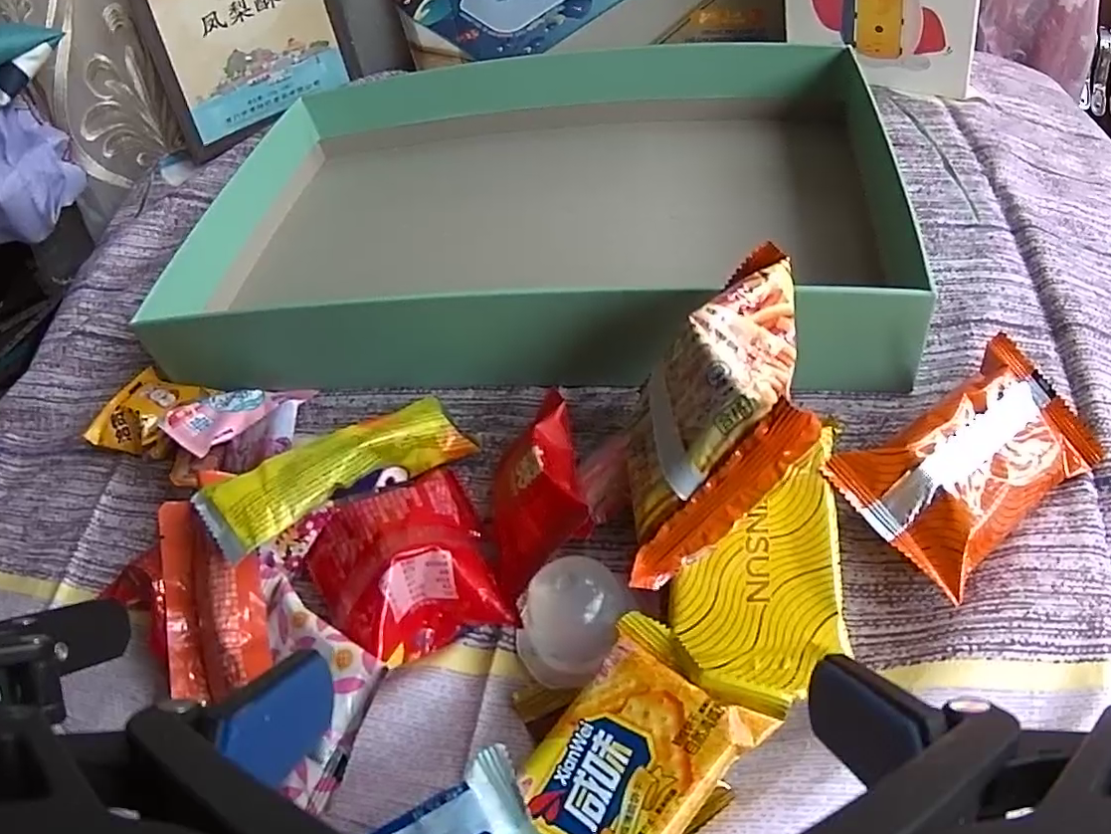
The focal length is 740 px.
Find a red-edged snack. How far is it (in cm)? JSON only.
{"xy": [399, 571], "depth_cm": 25.3}
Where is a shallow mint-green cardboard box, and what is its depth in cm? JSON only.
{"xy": [515, 221], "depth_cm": 40.2}
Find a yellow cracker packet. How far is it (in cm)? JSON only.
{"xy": [637, 755], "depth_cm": 20.4}
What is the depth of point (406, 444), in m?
0.290
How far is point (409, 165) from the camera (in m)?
0.464
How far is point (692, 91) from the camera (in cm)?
42.3
